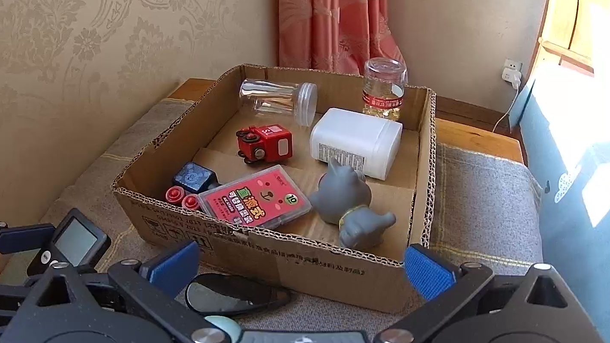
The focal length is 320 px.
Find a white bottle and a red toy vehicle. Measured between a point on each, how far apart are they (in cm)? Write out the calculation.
White bottle: at (365, 142), depth ~ 30.3 cm
Red toy vehicle: at (269, 144), depth ~ 32.2 cm
Offset across the image ~ 9.3 cm
Depth offset = 32.2 - 30.3 = 1.9 cm
Total distance = sqrt(offset across the image**2 + depth offset**2) = sqrt(9.3**2 + 1.9**2) = 9.5 cm
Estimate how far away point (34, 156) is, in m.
0.291
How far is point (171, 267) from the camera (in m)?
0.102
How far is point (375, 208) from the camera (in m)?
0.286
